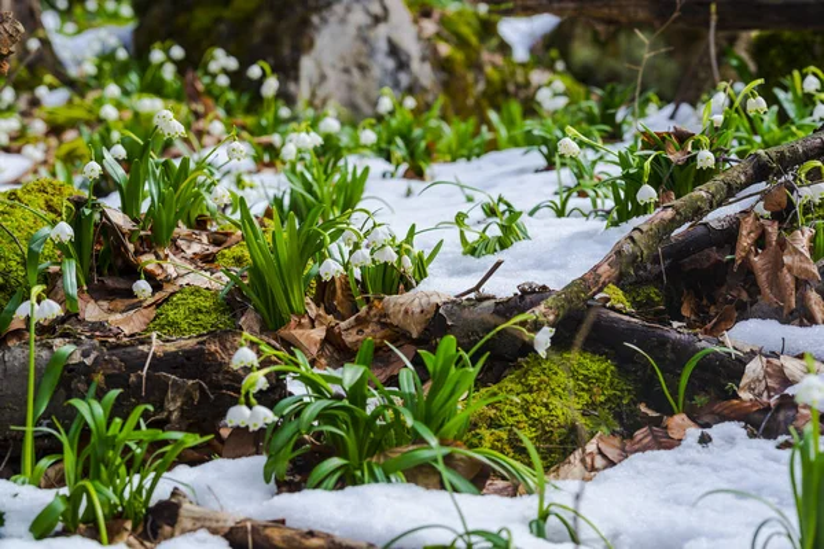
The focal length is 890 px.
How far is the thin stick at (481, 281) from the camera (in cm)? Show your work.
Edges: (458, 298), (503, 259)
True size ≈ 17.7 cm
Size in the image = √((503 - 458)² + (298 - 259)²) = 60 px
Depth = focal length · true size / size in the image = 890 · 17.7 / 60 = 262.6 cm
